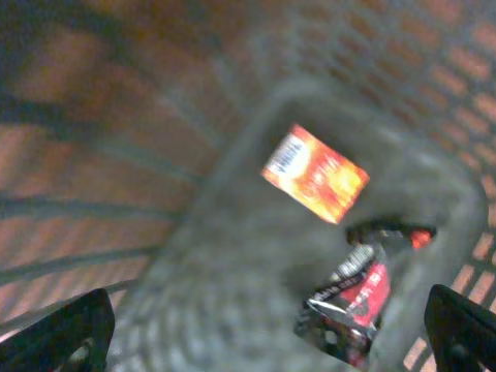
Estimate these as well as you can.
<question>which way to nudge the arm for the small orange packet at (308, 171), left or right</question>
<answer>right</answer>
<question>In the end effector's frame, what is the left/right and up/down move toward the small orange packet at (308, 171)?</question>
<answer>right 0.033 m; down 0.048 m</answer>
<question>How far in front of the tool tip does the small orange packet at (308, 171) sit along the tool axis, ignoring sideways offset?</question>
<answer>~0.207 m</answer>
